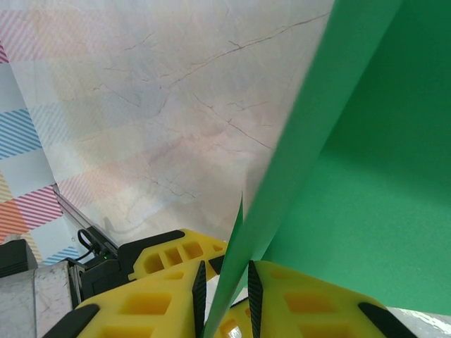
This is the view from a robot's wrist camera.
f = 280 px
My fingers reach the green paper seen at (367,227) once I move 0.06 m right, 0.00 m up and 0.02 m forward.
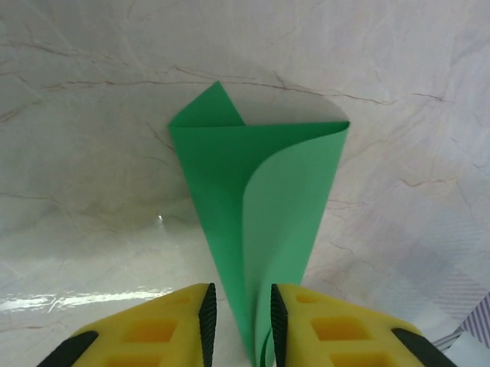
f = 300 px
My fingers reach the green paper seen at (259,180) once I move 0.01 m right, 0.02 m up and 0.03 m forward.
